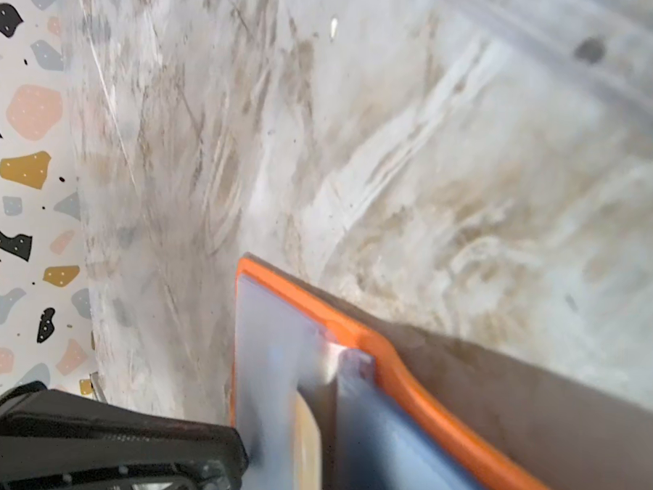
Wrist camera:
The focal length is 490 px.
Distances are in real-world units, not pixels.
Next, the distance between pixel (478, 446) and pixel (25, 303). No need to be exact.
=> 65 centimeters.
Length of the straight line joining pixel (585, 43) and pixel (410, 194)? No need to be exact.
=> 4 centimeters.
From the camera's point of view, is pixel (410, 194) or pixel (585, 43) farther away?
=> Pixel (410, 194).
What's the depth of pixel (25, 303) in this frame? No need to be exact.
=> 59 centimeters.
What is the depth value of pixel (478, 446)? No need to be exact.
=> 8 centimeters.
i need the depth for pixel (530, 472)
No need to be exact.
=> 7 centimeters.
